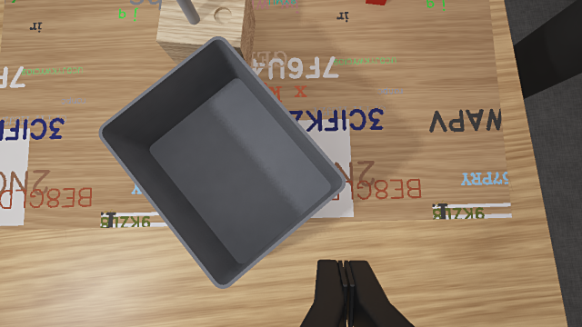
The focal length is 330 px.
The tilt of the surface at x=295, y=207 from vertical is 90°.
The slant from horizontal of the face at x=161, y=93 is 90°.
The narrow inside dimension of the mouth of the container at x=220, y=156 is 128 mm.
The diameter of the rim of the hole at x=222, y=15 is 17 mm.
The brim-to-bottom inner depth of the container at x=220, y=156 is 88 mm.
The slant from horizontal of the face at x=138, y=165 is 90°.
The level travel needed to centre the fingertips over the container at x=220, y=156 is 105 mm.
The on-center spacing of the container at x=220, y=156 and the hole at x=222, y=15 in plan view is 139 mm.
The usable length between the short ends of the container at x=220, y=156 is 163 mm.
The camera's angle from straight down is 7°.
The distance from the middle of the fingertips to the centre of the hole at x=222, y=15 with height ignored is 224 mm.
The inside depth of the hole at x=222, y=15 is 4 mm.
